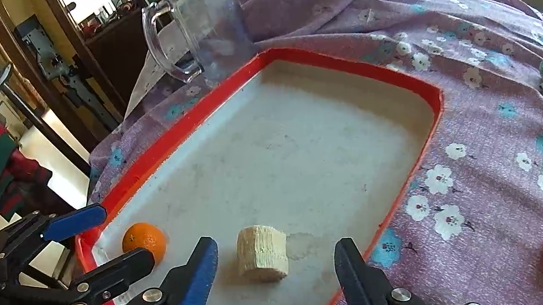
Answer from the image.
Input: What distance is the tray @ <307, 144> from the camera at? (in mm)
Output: The camera is 228 mm from the tray @ <307, 144>.
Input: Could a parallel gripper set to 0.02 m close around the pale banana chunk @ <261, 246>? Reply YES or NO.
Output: NO
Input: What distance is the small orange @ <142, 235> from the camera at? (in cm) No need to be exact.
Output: About 18 cm.
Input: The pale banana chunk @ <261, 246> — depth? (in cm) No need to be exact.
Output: 15 cm, roughly.
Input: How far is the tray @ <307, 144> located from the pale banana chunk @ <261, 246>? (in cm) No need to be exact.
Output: Just about 11 cm.
